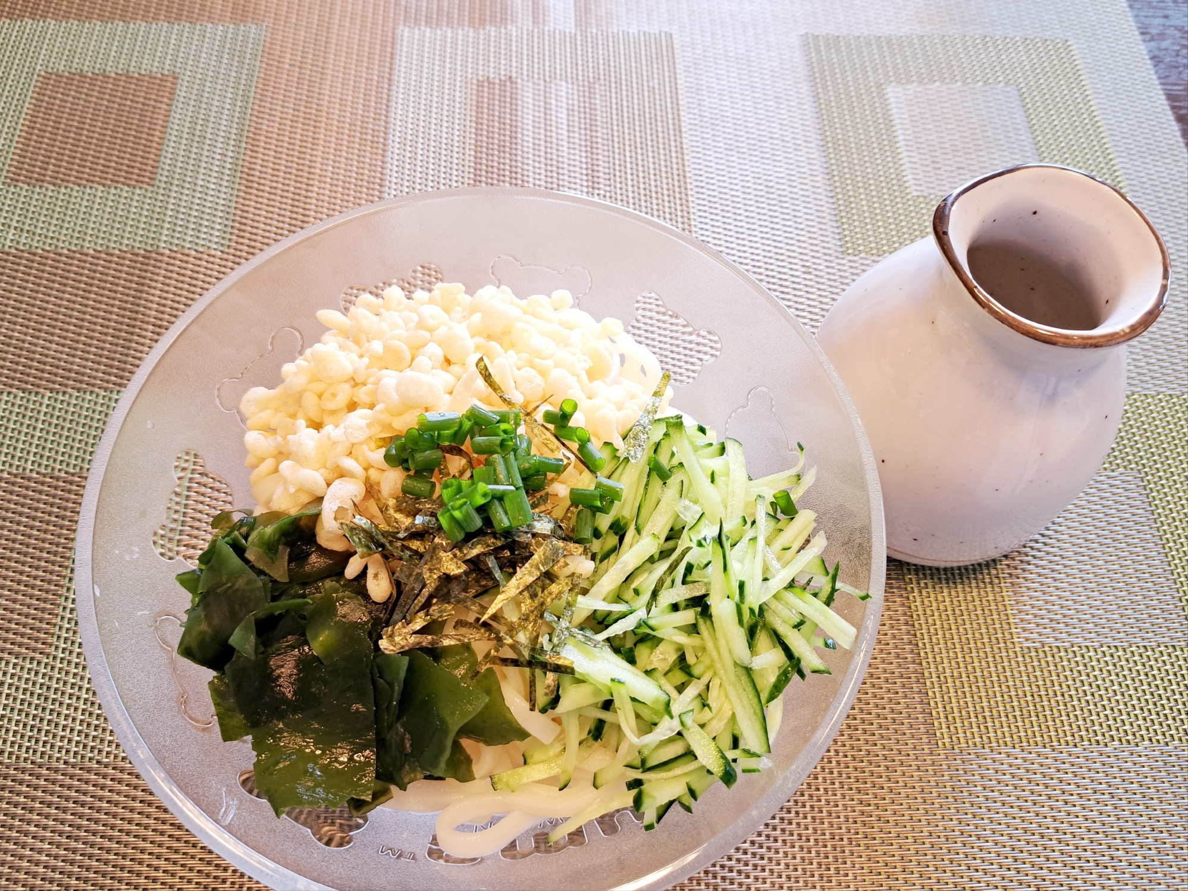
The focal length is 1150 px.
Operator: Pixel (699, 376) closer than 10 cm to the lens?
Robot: No.
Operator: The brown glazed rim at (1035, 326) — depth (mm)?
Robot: 274 mm.
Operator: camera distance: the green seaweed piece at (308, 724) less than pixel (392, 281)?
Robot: Yes.
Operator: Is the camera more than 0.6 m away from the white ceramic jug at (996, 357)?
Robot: No.
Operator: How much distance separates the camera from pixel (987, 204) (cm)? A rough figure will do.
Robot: 29 cm.
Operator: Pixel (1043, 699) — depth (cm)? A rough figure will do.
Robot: 33 cm.
